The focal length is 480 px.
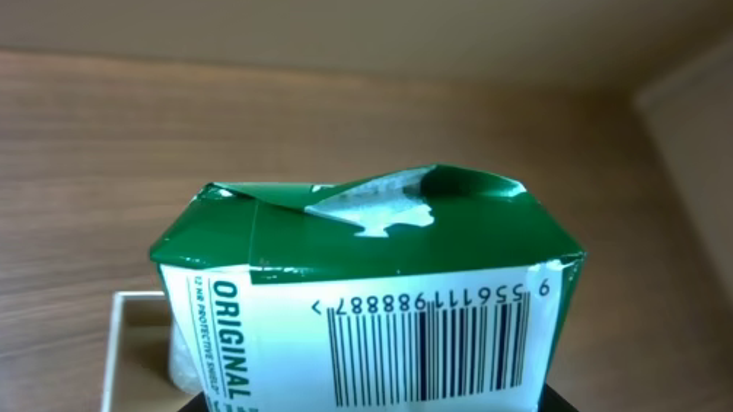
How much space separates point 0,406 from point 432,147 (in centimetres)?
48.1

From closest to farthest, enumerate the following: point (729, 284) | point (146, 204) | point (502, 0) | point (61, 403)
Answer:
1. point (61, 403)
2. point (146, 204)
3. point (502, 0)
4. point (729, 284)

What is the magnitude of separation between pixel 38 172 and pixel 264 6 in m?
0.254

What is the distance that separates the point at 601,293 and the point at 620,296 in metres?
0.034

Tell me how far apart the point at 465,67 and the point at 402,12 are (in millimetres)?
165

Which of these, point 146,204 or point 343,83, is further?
point 343,83

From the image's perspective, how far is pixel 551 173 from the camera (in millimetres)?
663

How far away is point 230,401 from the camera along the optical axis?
0.205 ft

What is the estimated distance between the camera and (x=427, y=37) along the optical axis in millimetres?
570

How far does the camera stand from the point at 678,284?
2.200ft

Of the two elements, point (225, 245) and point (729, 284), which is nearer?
point (225, 245)

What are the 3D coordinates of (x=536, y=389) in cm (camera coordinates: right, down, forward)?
(2.3, 2.5, 6.4)

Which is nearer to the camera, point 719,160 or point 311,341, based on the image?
point 311,341

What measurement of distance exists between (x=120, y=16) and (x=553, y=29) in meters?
0.506

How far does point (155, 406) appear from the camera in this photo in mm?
372

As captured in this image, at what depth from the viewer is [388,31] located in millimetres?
546

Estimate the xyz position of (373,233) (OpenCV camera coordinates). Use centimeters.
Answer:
(0.1, 0.4, 6.1)

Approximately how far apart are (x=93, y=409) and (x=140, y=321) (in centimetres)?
7.3

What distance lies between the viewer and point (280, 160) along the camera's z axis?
50.9 centimetres

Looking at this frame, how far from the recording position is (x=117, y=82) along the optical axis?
47.7 centimetres

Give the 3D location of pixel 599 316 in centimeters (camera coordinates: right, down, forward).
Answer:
(29.7, 14.1, 58.8)

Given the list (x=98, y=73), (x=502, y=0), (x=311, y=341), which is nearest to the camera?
(x=311, y=341)

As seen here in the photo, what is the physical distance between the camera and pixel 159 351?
38.9cm
